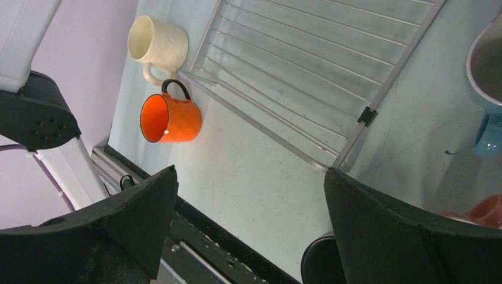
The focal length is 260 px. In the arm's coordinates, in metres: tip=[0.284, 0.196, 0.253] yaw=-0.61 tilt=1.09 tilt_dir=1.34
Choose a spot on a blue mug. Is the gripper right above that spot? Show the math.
Blue mug: at (490, 99)
Spot straight below the gripper: (354, 164)
Gap right in the image ≈ 0.126 m
Gap up in the image ≈ 0.053 m
Image right, in the arm's axes = (cos(yaw), sin(yaw)) = (cos(-0.61), sin(-0.61)) = (0.820, -0.573)
Image up, in the arm's axes = (-sin(yaw), cos(yaw)) = (0.573, 0.820)
Move = gap right · image right + gap up · image up = 0.126 · (0.820, -0.573) + 0.053 · (0.573, 0.820) = (0.134, -0.029) m
Goal = tip + move = (0.284, 0.196) + (0.134, -0.029) = (0.418, 0.167) m
Distance to move = √(0.134² + (-0.029)²) = 0.137 m
Lined up (within 0.02 m)? 0.137 ≥ 0.02, so no
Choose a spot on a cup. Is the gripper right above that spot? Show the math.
Cup: at (157, 39)
Spot straight below the gripper: (354, 164)
Gap right in the image ≈ -0.335 m
Gap up in the image ≈ 0.237 m
Image right, in the arm's axes = (cos(yaw), sin(yaw)) = (cos(-0.61), sin(-0.61)) = (0.820, -0.573)
Image up, in the arm's axes = (-sin(yaw), cos(yaw)) = (0.573, 0.820)
Move = gap right · image right + gap up · image up = -0.335 · (0.820, -0.573) + 0.237 · (0.573, 0.820) = (-0.139, 0.386) m
Goal = tip + move = (0.284, 0.196) + (-0.139, 0.386) = (0.145, 0.582) m
Distance to move = √((-0.139)² + 0.386²) = 0.410 m
Lined up (within 0.02 m)? 0.410 ≥ 0.02, so no
